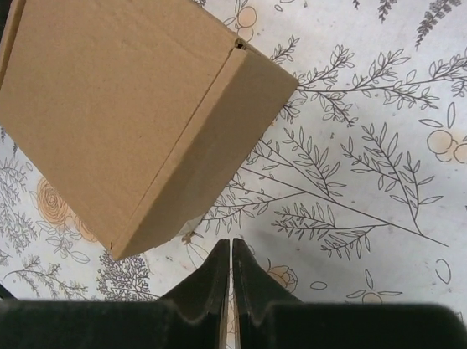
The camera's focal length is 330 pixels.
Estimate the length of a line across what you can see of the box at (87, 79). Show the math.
Physical span ≈ 12.4 cm
Opposite edges: (8, 20), (226, 184)
Span in the image = √((226 − 8)² + (184 − 20)²) = 273 px
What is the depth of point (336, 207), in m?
0.15
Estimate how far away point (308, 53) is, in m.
0.15
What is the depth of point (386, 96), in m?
0.14
